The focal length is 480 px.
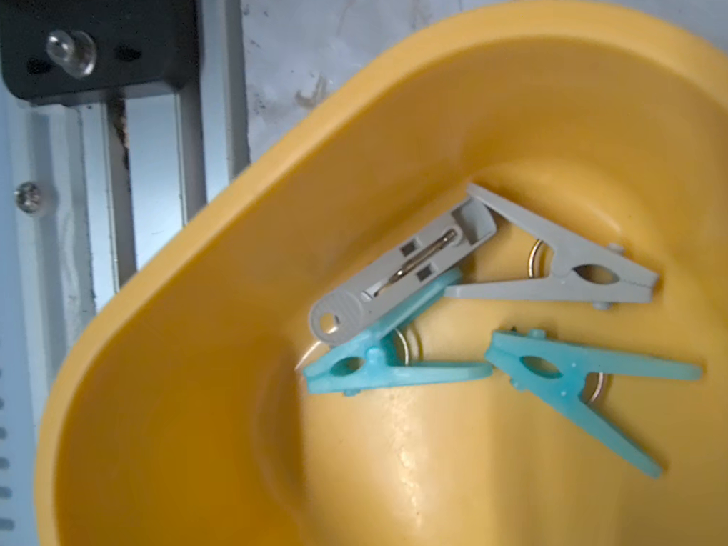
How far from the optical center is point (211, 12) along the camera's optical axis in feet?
0.579

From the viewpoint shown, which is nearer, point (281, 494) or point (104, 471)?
point (104, 471)

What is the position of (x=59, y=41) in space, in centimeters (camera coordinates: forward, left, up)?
(17.5, 9.2, 6.6)

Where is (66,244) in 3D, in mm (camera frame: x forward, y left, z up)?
(197, 104, 8)

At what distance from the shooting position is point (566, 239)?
119mm

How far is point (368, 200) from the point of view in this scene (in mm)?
119

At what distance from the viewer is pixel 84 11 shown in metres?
0.182

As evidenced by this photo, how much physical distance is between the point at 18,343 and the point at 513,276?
7.33 inches

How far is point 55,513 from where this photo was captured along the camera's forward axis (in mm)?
112

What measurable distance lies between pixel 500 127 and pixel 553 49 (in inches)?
1.29

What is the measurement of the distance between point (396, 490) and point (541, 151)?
10.5 cm

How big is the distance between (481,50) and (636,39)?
0.95 inches

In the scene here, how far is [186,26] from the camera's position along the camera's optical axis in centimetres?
17.5

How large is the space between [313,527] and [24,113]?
171mm

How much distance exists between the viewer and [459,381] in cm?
14.2

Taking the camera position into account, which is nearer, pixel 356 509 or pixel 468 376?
pixel 468 376

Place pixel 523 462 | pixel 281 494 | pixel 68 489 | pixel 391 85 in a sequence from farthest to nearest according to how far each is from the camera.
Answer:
pixel 281 494 > pixel 523 462 > pixel 68 489 > pixel 391 85

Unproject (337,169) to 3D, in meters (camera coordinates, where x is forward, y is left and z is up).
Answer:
(0.099, 0.004, 0.019)

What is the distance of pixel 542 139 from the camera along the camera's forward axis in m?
0.116

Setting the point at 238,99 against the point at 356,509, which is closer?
the point at 356,509

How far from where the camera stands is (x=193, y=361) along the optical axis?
0.130m

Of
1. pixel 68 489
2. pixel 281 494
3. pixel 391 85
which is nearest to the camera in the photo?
pixel 391 85

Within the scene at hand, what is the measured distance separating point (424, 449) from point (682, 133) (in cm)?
10.7
